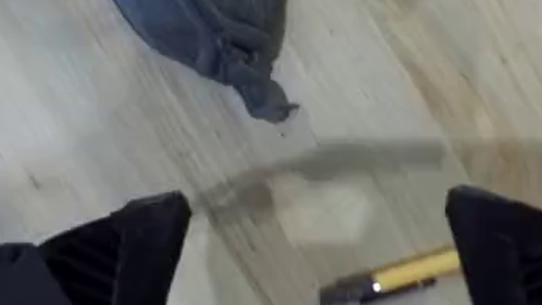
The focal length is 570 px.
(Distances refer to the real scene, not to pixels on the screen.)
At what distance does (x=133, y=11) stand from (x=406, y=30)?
14.1cm

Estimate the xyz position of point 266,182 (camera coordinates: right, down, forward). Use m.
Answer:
(-0.002, 0.017, 0.319)

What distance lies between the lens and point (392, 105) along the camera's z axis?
1.009 feet

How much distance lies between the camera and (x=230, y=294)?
32.4 centimetres

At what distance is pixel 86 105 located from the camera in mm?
329

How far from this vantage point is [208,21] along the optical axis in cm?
26.2

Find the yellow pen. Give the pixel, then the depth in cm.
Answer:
(389, 277), 30.5 cm

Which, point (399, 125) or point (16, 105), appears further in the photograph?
point (16, 105)

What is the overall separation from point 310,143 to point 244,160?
1.48 inches

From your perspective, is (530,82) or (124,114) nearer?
(530,82)

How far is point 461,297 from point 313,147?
117 millimetres

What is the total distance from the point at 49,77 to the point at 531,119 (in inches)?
10.50

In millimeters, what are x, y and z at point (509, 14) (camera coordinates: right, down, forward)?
(127, -73, 298)

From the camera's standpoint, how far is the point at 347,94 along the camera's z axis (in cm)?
31.0

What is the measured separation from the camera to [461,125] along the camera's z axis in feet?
0.996

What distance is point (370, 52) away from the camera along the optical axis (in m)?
0.308

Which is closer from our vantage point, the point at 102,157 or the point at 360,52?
the point at 360,52

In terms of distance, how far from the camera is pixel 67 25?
0.328 meters
